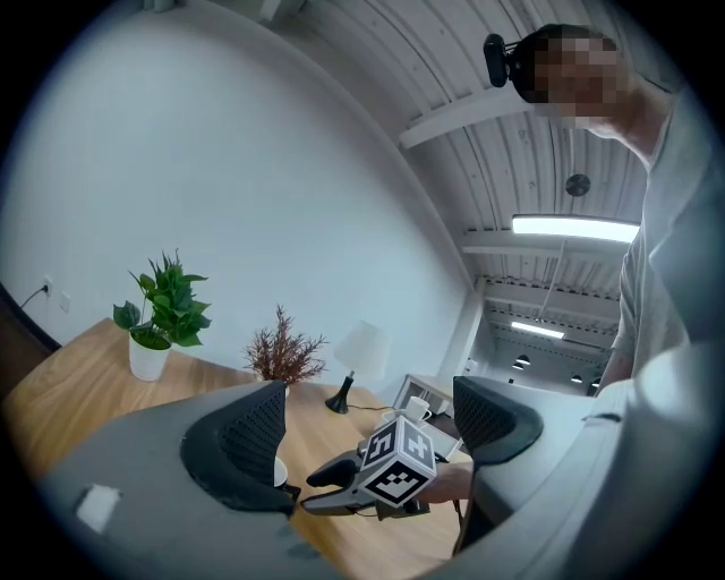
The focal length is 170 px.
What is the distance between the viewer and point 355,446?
0.405 meters

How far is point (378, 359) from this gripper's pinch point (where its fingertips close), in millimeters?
516

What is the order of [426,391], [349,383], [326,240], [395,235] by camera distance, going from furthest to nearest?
1. [426,391]
2. [395,235]
3. [326,240]
4. [349,383]

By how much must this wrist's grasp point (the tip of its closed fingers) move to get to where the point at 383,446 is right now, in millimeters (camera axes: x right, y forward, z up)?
(15, 52, -136)

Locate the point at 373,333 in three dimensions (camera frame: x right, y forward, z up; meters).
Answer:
(0.033, 0.605, -0.159)

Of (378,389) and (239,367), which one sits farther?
(378,389)

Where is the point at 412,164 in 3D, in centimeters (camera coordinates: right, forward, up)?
(47.4, 141.5, 121.8)

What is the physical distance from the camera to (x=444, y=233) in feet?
6.607

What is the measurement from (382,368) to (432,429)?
0.328 meters

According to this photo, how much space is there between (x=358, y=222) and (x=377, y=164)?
59.8 cm

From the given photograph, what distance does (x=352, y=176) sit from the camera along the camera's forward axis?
3.878 ft

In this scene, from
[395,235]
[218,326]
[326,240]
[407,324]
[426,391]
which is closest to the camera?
[218,326]

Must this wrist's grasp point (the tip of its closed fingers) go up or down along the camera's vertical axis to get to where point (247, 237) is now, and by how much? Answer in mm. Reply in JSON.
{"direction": "up", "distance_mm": 354}

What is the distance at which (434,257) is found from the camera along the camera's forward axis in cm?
198.6

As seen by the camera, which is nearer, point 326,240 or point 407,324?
point 326,240

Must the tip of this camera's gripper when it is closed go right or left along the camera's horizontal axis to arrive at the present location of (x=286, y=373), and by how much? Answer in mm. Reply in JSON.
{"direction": "left", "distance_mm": 224}

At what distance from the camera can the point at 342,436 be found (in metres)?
0.434

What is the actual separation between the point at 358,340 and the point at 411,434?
43.1cm

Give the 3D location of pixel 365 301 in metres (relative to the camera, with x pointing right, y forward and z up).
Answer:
(0.010, 1.405, -0.100)

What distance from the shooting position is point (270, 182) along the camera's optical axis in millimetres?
864

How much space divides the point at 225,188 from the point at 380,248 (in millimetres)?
1178

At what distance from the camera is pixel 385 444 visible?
16.3 centimetres

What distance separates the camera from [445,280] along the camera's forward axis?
224.9 cm

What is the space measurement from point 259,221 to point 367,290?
925 mm

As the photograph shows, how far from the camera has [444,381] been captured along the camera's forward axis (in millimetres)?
2411

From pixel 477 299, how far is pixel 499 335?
5.945 ft

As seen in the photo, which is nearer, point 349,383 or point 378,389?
point 349,383
